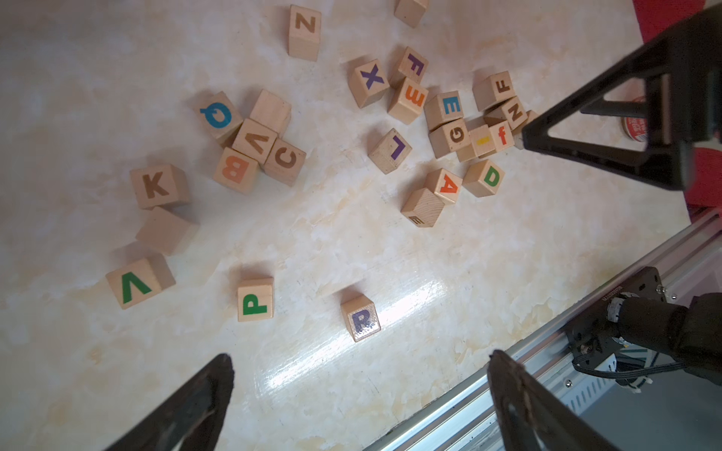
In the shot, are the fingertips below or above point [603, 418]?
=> Above.
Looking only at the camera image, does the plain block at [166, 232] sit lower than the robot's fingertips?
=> No.
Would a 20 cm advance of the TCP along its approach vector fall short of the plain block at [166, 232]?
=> No.
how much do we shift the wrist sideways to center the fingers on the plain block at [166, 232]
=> 15.4 cm to the left.
